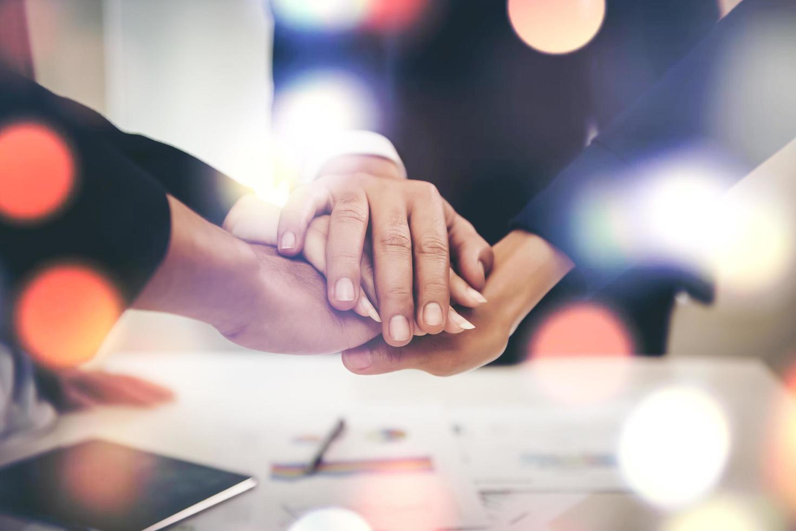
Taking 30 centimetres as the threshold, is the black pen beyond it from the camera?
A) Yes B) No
A)
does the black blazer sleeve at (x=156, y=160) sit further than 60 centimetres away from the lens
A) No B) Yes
A)
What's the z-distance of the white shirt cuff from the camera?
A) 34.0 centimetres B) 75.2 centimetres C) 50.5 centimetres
C)
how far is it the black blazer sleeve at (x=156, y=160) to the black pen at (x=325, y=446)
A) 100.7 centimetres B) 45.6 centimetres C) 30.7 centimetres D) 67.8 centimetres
C)
